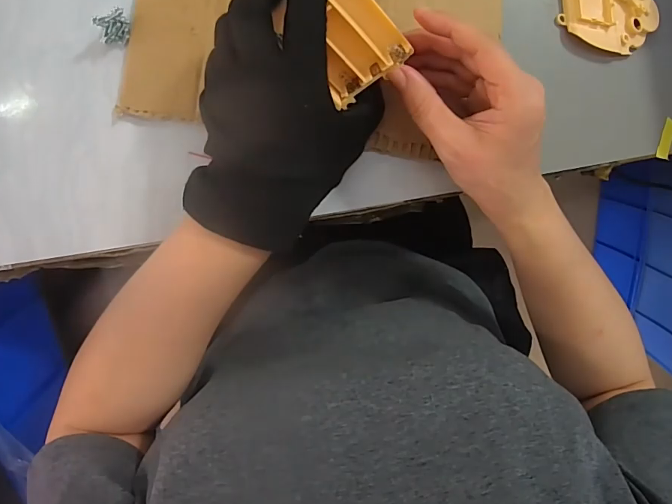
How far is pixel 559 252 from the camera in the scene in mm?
263

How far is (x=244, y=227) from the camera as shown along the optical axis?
24.8 centimetres

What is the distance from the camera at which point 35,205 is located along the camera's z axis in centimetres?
27.4

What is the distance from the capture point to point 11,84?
251 mm

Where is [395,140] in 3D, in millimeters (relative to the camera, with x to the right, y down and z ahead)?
(38, -69, 284)

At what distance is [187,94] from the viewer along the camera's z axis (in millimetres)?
263

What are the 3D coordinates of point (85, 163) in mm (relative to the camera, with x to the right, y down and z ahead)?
(-167, -58, 271)

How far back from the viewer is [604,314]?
27.9 centimetres

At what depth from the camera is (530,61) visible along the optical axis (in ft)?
0.947

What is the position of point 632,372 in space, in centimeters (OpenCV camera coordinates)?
(22.7, 9.4, 28.7)

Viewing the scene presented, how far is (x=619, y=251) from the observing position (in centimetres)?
105.0

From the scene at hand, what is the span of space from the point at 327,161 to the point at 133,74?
0.140m

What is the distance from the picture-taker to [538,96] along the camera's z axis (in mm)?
215
